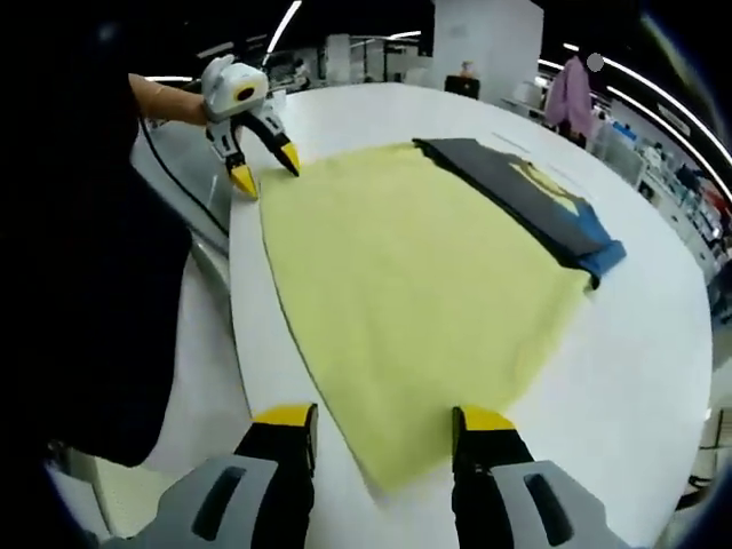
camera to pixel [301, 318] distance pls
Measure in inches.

I'd estimate 5.9 in.

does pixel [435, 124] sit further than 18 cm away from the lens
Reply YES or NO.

YES

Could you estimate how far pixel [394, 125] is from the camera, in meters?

Depth: 0.420 m.

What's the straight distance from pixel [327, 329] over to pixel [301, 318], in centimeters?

approx 2.0 cm

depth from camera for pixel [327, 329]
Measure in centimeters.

Depth: 14.5 cm.

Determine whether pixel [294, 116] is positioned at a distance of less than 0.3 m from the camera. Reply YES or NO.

NO

